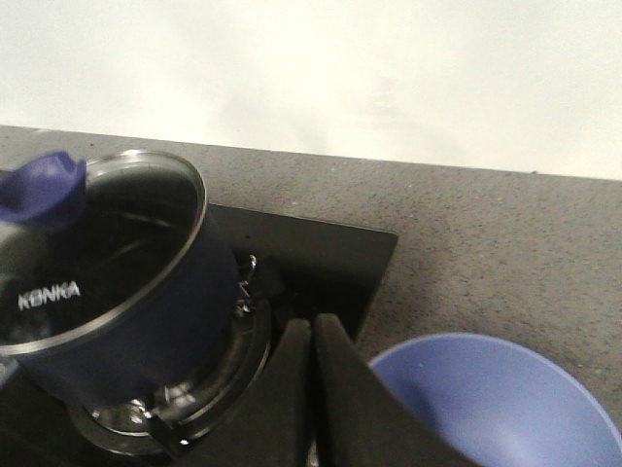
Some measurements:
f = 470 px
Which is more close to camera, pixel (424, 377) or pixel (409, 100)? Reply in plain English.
Depth-wise, of pixel (424, 377) and pixel (409, 100), the nearer is pixel (424, 377).
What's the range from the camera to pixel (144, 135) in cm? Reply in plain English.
Looking through the camera, pixel (144, 135) is about 68.7 cm away.
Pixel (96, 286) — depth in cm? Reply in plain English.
Pixel (96, 286) sits 26.2 cm from the camera.
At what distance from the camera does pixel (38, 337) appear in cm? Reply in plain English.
Pixel (38, 337) is at a depth of 24.9 cm.
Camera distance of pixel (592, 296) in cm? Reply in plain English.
Relative to the camera, pixel (592, 296) sits at a depth of 36.1 cm.
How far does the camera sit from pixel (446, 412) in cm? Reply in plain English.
The distance from the camera to pixel (446, 412) is 31.1 cm.
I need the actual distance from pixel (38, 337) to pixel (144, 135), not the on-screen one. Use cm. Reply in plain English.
Measured in 3D, the distance from pixel (38, 337) to pixel (144, 135) is 48.6 cm.
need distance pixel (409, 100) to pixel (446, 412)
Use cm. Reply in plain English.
Measured point to point, pixel (409, 100) and pixel (446, 412) are 29.3 cm apart.
